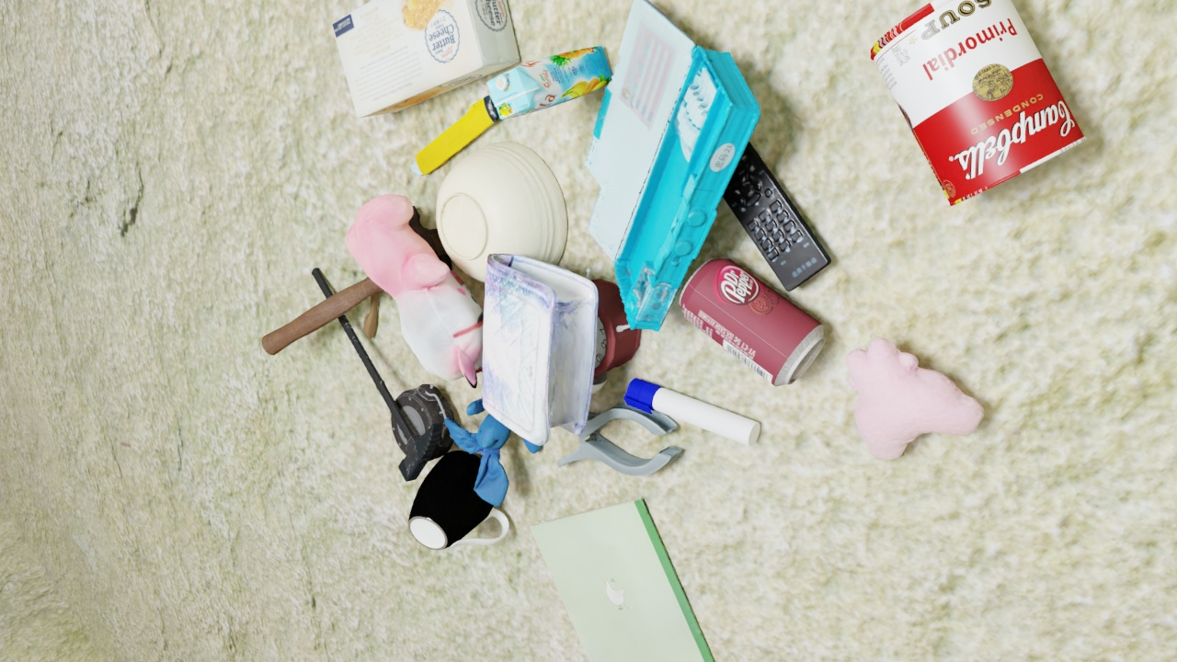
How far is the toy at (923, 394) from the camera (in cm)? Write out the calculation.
Edge pixels: (854, 409), (983, 409)
Physical size parallel to the image plane: about 9.9 cm
Size in the image = 983 - 854 = 129 px
Focal length: about 840 px
Depth = focal length * physical size / size in the image = 840 * 9.9 / 129 = 64.5 cm
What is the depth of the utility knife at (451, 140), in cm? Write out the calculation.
Edge pixels: (414, 171), (492, 106)
Physical size parallel to the image plane: about 10.7 cm
Size in the image = sqrt((492 - 414)^2 + (171 - 106)^2) = 102 px
Depth = focal length * physical size / size in the image = 840 * 10.7 / 102 = 88.1 cm
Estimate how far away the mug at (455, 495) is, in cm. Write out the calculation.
Edge pixels: (408, 522), (510, 522)
Physical size parallel to the image plane: about 12.0 cm
Size in the image = 510 - 408 = 102 px
Depth = focal length * physical size / size in the image = 840 * 12.0 / 102 = 98.8 cm
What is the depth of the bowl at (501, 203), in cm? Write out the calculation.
Edge pixels: (483, 146), (483, 282)
Physical size parallel to the image plane: about 13.7 cm
Size in the image = 282 - 146 = 136 px
Depth = focal length * physical size / size in the image = 840 * 13.7 / 136 = 84.6 cm
